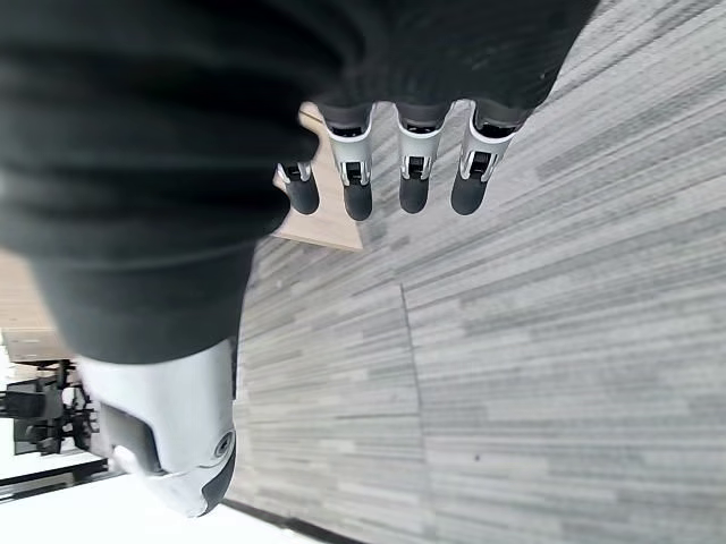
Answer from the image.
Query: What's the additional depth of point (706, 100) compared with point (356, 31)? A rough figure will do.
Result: Roughly 42 cm farther from the camera.
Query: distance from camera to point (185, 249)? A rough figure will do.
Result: I'd say 6 cm.
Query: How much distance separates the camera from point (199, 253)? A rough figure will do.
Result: It's roughly 6 cm from the lens.
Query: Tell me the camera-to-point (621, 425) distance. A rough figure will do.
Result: Approximately 55 cm.
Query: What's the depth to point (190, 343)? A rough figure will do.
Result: Roughly 8 cm from the viewpoint.
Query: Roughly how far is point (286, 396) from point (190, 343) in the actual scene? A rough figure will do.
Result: About 122 cm, straight-line.
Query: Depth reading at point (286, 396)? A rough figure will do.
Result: That's 124 cm.
